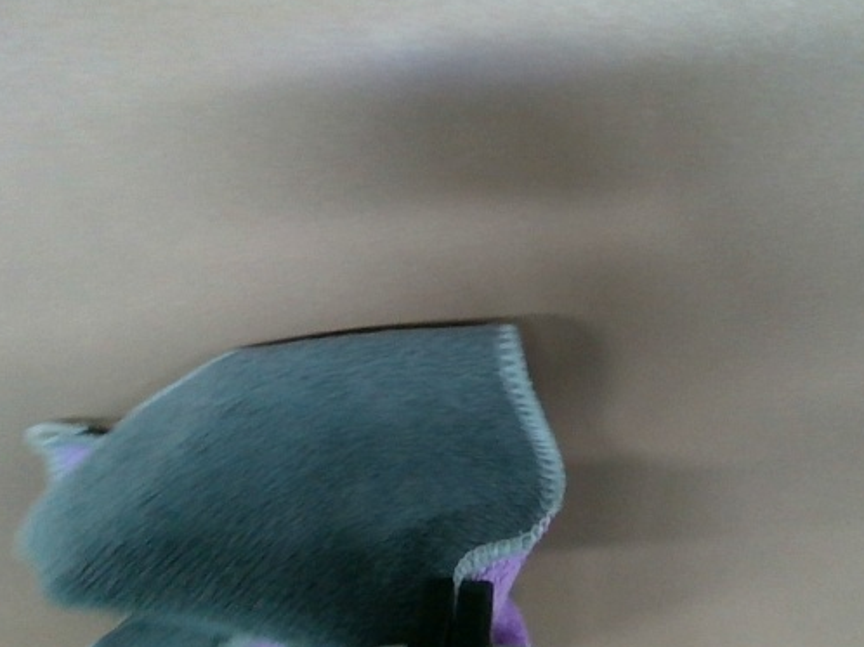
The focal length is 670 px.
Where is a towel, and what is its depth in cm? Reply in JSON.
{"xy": [266, 514], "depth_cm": 16.9}
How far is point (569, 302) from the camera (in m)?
0.17
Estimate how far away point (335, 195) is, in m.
0.17
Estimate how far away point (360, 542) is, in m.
0.17
